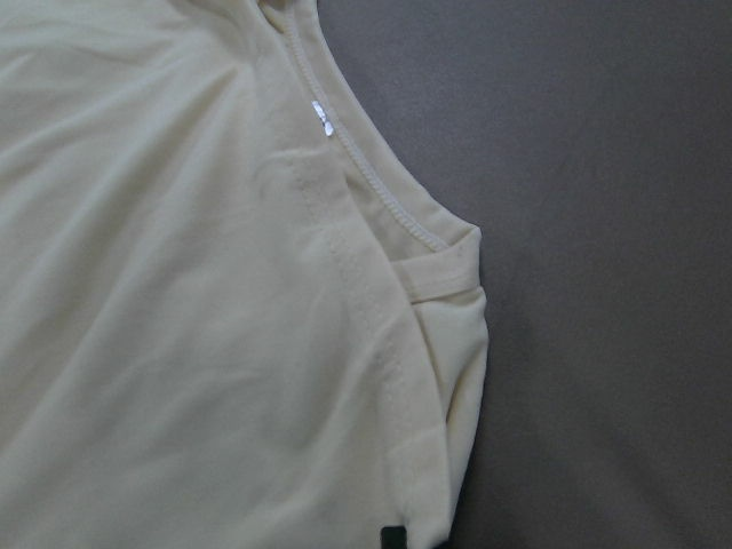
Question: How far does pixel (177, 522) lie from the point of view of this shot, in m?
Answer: around 0.202 m

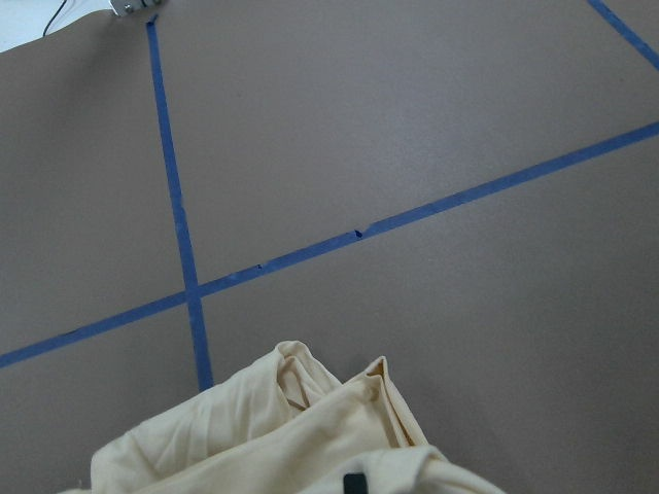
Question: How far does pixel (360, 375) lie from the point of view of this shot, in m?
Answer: around 0.281 m

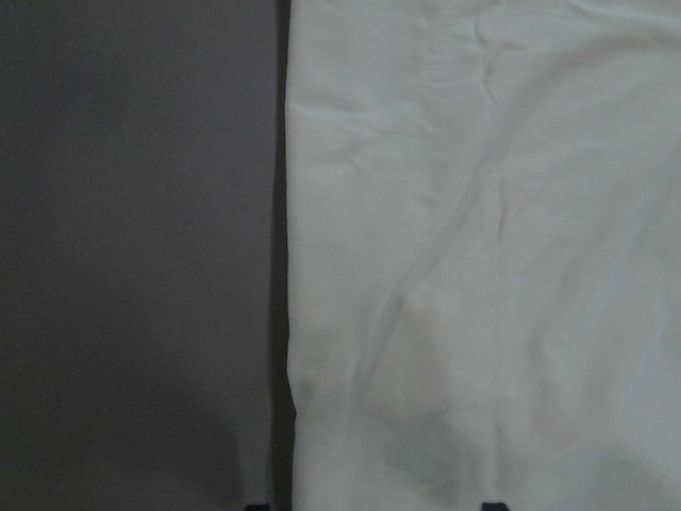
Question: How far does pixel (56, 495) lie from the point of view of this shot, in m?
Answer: around 0.149 m

